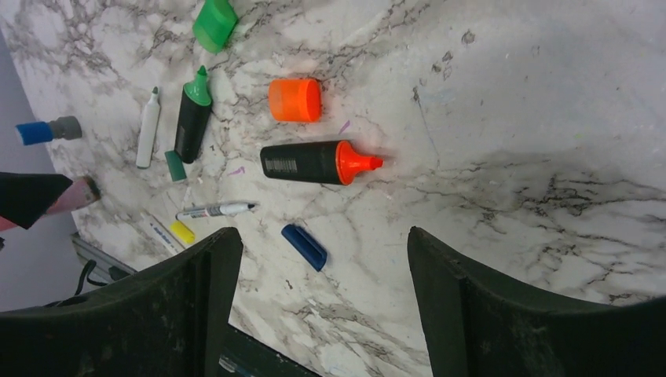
Prompt: Cropping in from just one edge, from which edge, bottom or top, would the small green cap at (216,21) survive longer than the orange cap at (294,96)?
Response: Bottom

Prompt: If y grows downward from the top of the photo, does the small green cap at (216,21) have a bigger y than the orange cap at (294,96)?
Response: No

